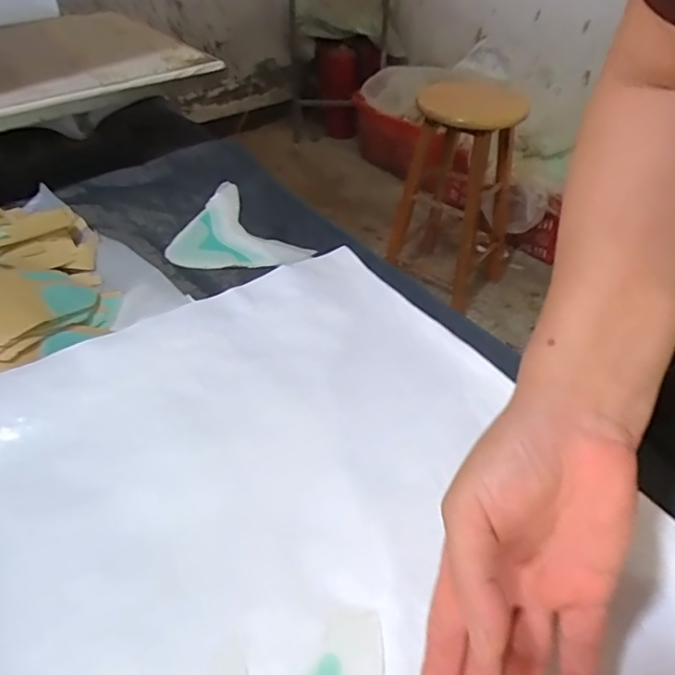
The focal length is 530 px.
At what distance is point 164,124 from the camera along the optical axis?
2.642ft

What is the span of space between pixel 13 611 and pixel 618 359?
1.128ft

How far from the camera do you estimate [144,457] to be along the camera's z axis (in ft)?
1.187

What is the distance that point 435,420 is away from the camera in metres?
0.378

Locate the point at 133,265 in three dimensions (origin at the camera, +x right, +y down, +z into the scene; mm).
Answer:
(-207, -73, 533)

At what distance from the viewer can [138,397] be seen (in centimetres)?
38.9

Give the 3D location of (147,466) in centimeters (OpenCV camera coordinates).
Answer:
(-12.9, 8.8, 35.8)

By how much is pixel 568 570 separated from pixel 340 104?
265.1 cm

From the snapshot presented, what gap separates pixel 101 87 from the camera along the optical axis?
60.1cm

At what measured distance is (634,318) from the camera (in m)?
0.252

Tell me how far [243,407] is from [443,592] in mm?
195

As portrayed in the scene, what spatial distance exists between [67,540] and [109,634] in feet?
0.219

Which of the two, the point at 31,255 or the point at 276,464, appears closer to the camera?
the point at 276,464

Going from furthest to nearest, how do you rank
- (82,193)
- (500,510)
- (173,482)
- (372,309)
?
(82,193) → (372,309) → (173,482) → (500,510)

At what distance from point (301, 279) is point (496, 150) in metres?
1.194

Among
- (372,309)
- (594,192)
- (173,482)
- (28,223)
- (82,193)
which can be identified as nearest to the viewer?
(594,192)

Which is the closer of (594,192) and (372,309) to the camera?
(594,192)

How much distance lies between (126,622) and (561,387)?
10.24 inches

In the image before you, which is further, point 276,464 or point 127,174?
point 127,174

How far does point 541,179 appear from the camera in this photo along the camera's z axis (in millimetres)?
1647

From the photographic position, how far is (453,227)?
187.1 cm

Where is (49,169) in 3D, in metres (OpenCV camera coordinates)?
(-0.385, -0.224, 0.702)

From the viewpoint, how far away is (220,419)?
15.28 inches
